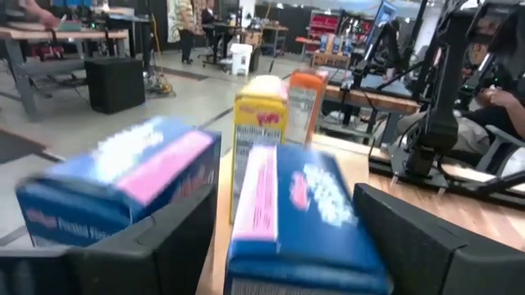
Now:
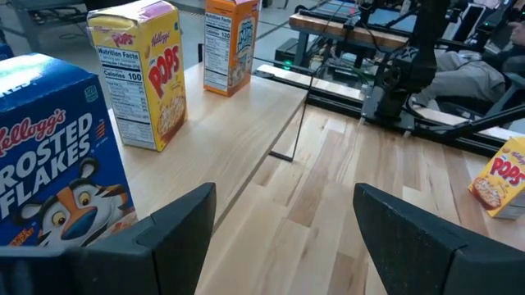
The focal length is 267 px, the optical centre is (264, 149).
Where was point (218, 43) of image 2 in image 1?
[299, 115]
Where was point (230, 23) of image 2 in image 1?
[313, 97]
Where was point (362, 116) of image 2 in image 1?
[394, 175]
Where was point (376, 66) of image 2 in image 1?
[365, 124]
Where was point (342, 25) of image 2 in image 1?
[339, 88]
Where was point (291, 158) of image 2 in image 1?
hidden
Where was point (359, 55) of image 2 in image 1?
[347, 113]
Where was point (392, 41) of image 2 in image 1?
[385, 101]
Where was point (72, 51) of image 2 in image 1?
[68, 113]
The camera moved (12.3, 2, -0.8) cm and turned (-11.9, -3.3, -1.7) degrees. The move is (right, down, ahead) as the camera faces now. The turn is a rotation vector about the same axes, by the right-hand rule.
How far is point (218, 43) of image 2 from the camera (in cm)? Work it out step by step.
In image 1: (299, 115)
Lens distortion: small
Without the rotation = (299, 115) rotated by (11.9, 3.3, 1.7) degrees = (319, 57)
Shift in x = 319 − 218 = 101 px
Pixels from centre = 319 − 264 = 55 px
Depth = (focal length × move right − pixels from centre × move ahead) ÷ shift = (267 × 12.3 − 55 × (-0.8)) ÷ 101 = (3284.1 − (-44)) ÷ 101 = 3328.1 ÷ 101 = 33.0 cm
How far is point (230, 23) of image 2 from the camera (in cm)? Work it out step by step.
In image 1: (313, 97)
Lens distortion: small
Without the rotation = (313, 97) rotated by (11.9, 3.3, 1.7) degrees = (335, 37)
Shift in x = 335 − 230 = 105 px
Pixels from centre = 335 − 264 = 71 px
Depth = (focal length × move right − pixels from centre × move ahead) ÷ shift = (267 × 12.3 − 71 × (-0.8)) ÷ 105 = (3284.1 − (-56.8)) ÷ 105 = 3340.9 ÷ 105 = 31.8 cm
